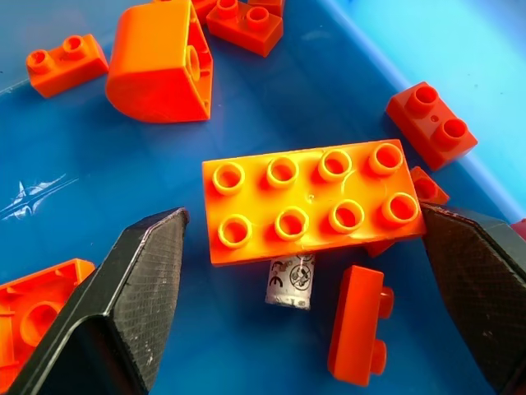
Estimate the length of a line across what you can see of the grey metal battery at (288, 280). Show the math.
Physical size ≈ 1.3 cm
Opposite edges: (268, 278), (311, 283)
Apparent size = √((311 − 268)² + (283 − 278)²) = 43 px
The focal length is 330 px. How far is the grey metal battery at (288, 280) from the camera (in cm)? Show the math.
Distance from the camera = focal length × physical size / apparent size = 330 × 1.3 / 43 = 10.0 cm
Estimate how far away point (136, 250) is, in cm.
6.7
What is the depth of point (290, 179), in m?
0.088
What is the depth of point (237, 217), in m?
0.085
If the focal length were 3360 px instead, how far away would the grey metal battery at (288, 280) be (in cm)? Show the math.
Distance from the camera = focal length × physical size / apparent size = 3360 × 1.3 / 43 = 101.6 cm
